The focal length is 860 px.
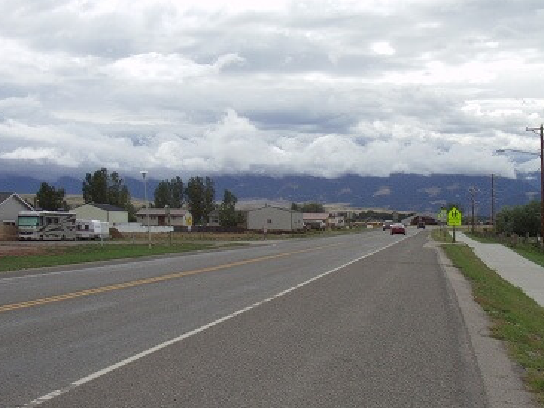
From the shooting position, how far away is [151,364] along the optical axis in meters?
9.95

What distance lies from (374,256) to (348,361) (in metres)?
32.0

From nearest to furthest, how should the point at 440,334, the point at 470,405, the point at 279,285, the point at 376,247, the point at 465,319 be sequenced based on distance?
the point at 470,405 → the point at 440,334 → the point at 465,319 → the point at 279,285 → the point at 376,247

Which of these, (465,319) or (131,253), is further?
(131,253)

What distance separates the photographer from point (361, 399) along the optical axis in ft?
27.2

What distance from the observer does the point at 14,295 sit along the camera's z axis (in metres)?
19.2

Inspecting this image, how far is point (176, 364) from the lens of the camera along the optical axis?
32.7 ft

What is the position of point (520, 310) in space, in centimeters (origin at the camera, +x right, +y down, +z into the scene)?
(521, 223, 1785)

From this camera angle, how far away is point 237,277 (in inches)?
1013

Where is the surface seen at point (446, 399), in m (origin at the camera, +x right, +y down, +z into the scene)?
(1.72, 1.94, 8.43)

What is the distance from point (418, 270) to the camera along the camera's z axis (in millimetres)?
31999

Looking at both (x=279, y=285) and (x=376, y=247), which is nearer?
(x=279, y=285)

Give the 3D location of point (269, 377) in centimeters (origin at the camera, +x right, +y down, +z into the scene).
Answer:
(-3, 189, 930)

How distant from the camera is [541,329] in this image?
14.7m

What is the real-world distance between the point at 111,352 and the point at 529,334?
23.4 ft

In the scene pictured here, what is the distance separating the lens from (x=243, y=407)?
7.78m

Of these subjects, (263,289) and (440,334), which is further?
(263,289)

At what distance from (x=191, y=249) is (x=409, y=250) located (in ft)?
44.9

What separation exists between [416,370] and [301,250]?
40.4 m

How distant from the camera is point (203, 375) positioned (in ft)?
30.4

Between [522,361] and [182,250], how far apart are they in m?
41.3

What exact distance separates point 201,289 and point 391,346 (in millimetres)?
9522

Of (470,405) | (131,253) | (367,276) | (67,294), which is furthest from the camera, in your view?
(131,253)
